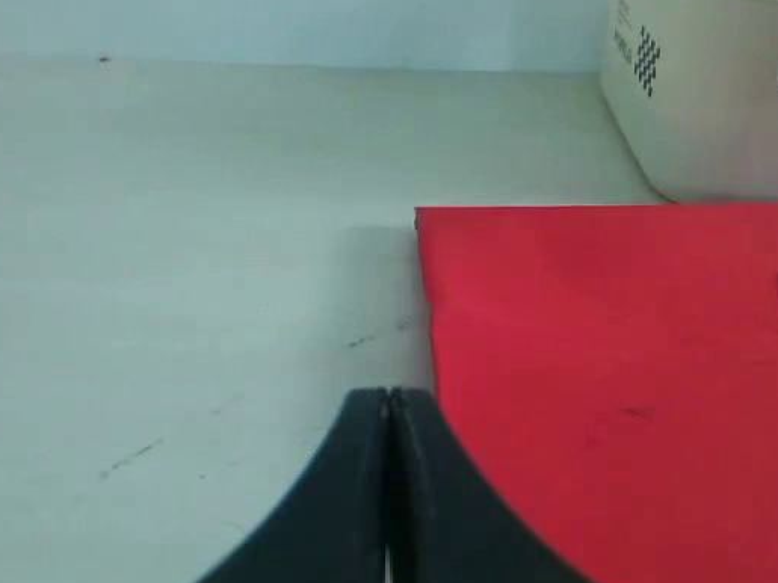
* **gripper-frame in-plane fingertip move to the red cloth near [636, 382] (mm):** 115 to the right and 111 down
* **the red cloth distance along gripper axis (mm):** 202
